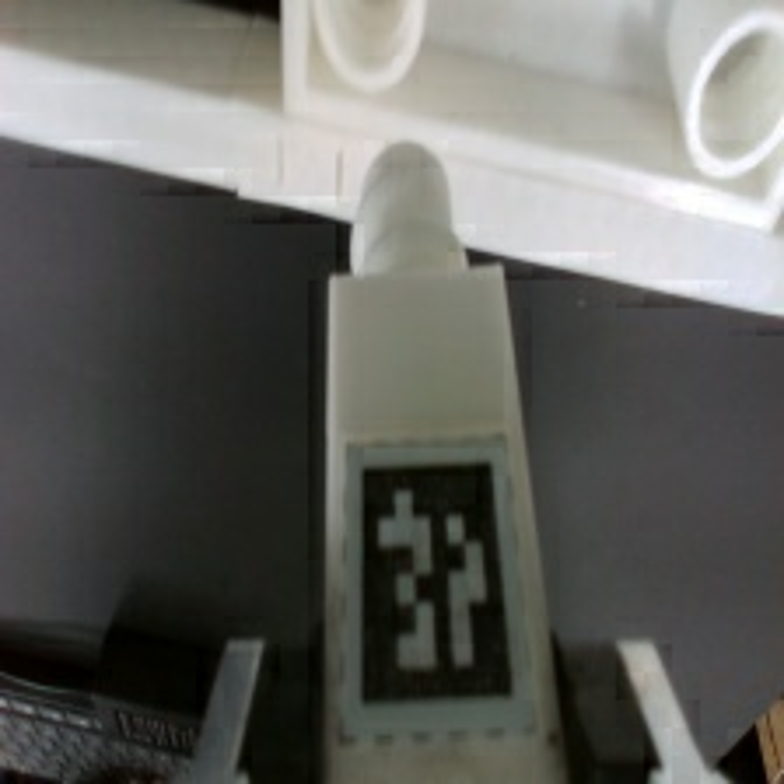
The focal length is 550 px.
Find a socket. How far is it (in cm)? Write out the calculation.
Position in the image: (362, 36)
Edges: (323, 47), (418, 47)
Span in pixels = 418 - 323 = 95 px
True span ~ 2.8 cm
Depth = focal length * true span / span in pixels = 550 * 2.8 / 95 = 16.2 cm
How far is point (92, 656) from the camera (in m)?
0.41
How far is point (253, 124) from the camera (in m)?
0.18
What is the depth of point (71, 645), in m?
0.41
